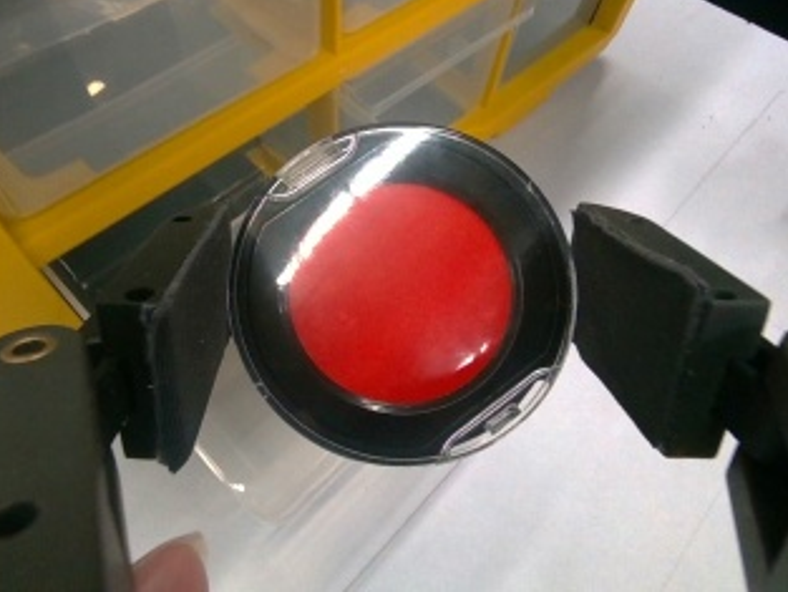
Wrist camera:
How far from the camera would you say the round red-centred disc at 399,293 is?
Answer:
The round red-centred disc at 399,293 sits about 89mm away.
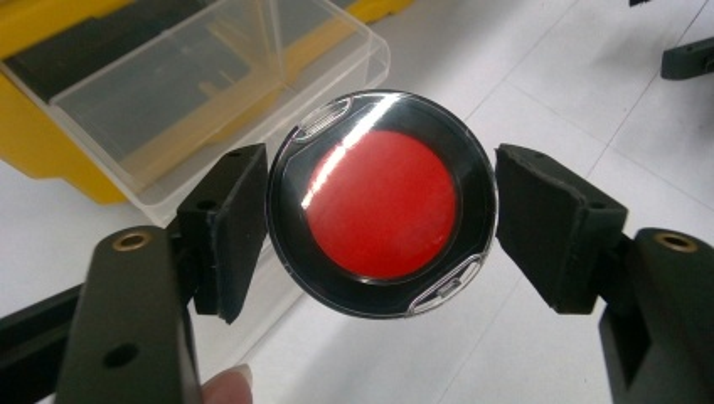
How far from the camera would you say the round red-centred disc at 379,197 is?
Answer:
The round red-centred disc at 379,197 sits about 90mm away.
